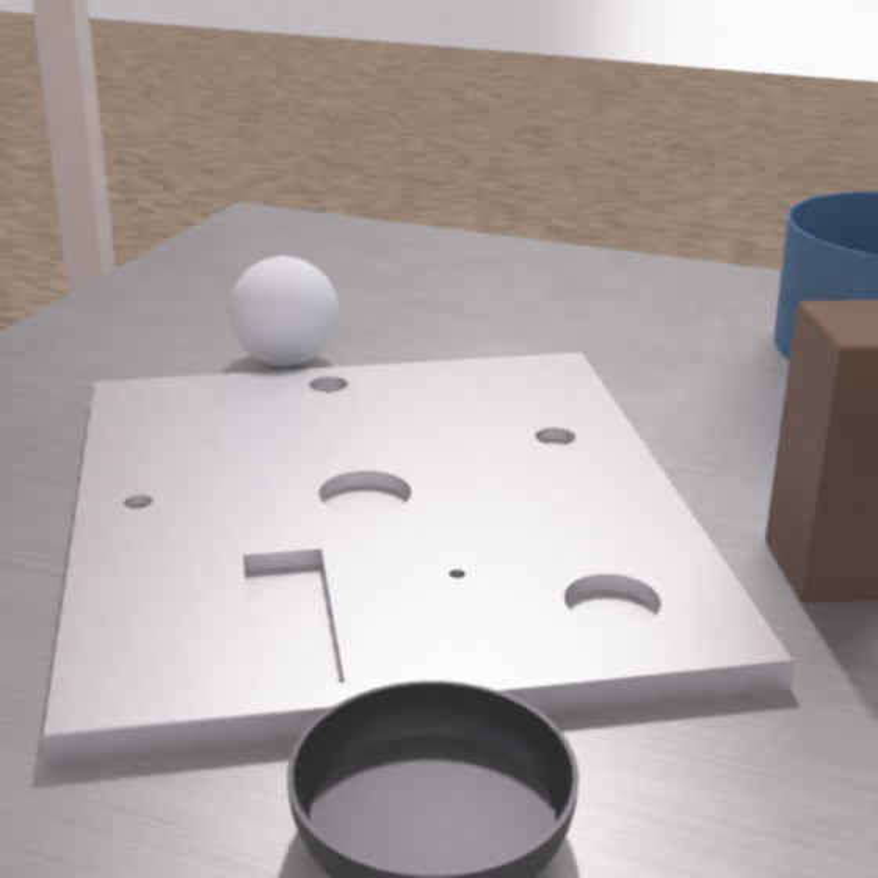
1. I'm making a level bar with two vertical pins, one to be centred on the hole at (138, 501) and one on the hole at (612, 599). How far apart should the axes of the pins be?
150 mm
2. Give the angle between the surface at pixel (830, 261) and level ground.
89 degrees
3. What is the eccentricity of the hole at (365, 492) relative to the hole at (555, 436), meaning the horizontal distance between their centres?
75 mm
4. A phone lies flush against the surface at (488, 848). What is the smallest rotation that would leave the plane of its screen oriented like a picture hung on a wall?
90 degrees
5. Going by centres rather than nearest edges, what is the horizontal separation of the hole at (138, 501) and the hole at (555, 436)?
141 mm
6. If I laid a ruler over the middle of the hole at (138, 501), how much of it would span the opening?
9 mm
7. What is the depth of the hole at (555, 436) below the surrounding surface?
4 mm
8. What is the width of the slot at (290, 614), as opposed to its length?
23 mm
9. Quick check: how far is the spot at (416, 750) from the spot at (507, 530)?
98 mm
